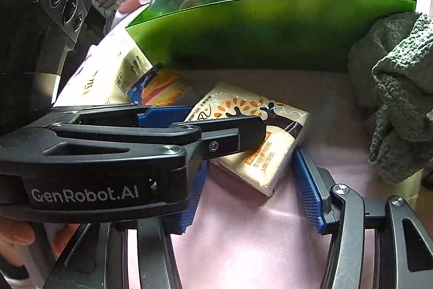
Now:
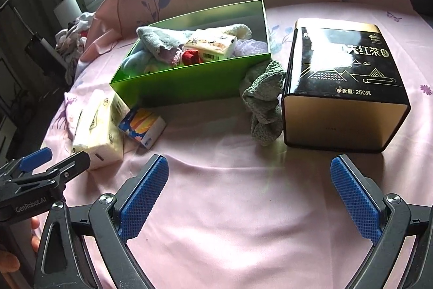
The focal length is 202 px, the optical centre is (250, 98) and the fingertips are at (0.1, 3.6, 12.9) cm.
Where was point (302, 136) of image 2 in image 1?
out of view
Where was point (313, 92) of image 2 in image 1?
out of view
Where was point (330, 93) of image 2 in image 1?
out of view
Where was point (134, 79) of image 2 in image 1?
[163, 18]
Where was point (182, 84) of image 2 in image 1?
[243, 31]
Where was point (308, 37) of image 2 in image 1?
out of view
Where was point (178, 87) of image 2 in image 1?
[235, 36]
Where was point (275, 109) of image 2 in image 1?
[430, 114]
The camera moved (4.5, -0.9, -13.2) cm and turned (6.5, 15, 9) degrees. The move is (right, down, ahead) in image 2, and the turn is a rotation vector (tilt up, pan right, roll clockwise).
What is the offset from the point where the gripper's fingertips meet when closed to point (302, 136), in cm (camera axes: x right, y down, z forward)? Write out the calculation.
Same point in image 1: out of view, so can't triangulate
Depth: about 21.1 cm
Right of the camera: about 5.7 cm
Down from the camera: about 4.0 cm
From the fingertips = (right, down, depth) - fingertips = (5.7, 4.0, 21.1) - (0.1, 3.6, 12.9) = (5.6, 0.4, 8.2) cm
Would closing now pinch that exact spot? no
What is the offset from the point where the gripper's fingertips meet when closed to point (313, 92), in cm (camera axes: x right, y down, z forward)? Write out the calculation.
Same point in image 1: out of view, so can't triangulate
Depth: about 16.5 cm
Right of the camera: about 5.3 cm
Down from the camera: about -0.5 cm
From the fingertips = (right, down, depth) - fingertips = (5.3, -0.5, 16.5) - (0.1, 3.6, 12.9) = (5.2, -4.1, 3.6) cm
Would closing now pinch that exact spot? no
